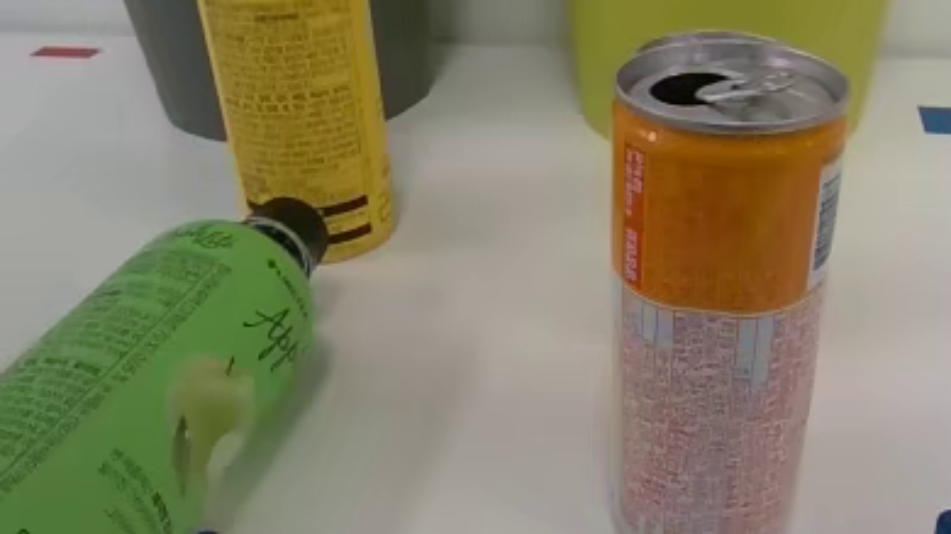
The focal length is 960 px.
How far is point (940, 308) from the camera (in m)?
0.37
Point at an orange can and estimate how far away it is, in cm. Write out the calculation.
Position in the image: (723, 308)
Edge pixels: (617, 296), (819, 309)
Size in pixels = √((819 − 617)² + (309 − 296)²) = 202 px
True size ≈ 4.7 cm
Depth = focal length × true size ÷ size in pixels = 960 × 4.7 ÷ 202 = 22.3 cm
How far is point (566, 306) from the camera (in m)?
0.38
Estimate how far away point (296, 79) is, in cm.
35.9
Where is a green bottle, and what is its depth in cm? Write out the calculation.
Position in the image: (145, 430)
Edge pixels: (55, 328), (209, 498)
Size in pixels = √((209 − 55)² + (498 − 328)²) = 229 px
True size ≈ 6.1 cm
Depth = focal length × true size ÷ size in pixels = 960 × 6.1 ÷ 229 = 25.6 cm
